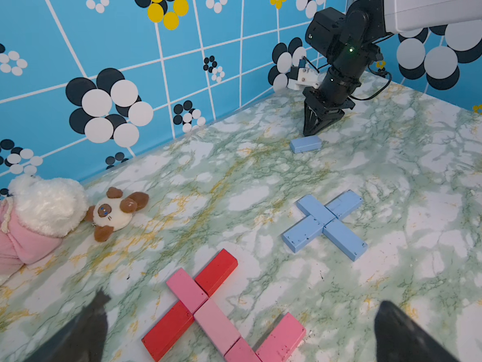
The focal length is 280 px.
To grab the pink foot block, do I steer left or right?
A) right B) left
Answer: A
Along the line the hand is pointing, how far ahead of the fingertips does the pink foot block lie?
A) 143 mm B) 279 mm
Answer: A
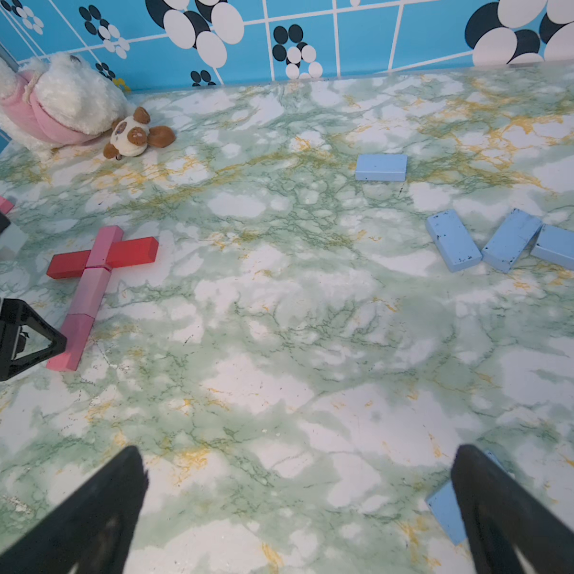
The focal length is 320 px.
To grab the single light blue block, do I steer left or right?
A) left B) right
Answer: B
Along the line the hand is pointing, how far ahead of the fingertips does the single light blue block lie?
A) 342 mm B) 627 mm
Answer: A
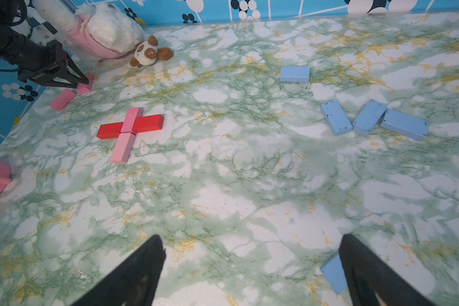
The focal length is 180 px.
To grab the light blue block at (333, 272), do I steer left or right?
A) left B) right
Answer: B
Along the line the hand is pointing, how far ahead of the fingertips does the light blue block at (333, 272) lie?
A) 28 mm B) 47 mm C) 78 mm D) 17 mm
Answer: C
